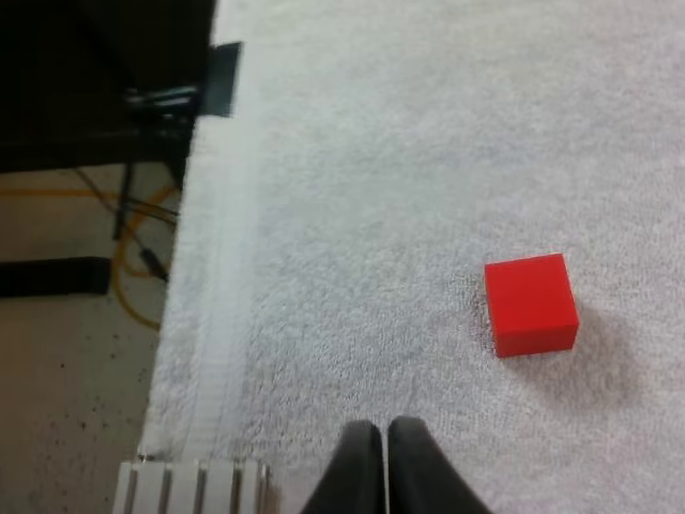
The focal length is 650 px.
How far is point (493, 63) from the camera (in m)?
0.43
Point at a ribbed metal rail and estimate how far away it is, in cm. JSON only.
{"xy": [193, 484], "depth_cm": 32.9}
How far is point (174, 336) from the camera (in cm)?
38.7
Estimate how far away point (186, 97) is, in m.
0.48
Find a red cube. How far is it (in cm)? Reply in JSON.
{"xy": [531, 305], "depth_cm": 30.9}
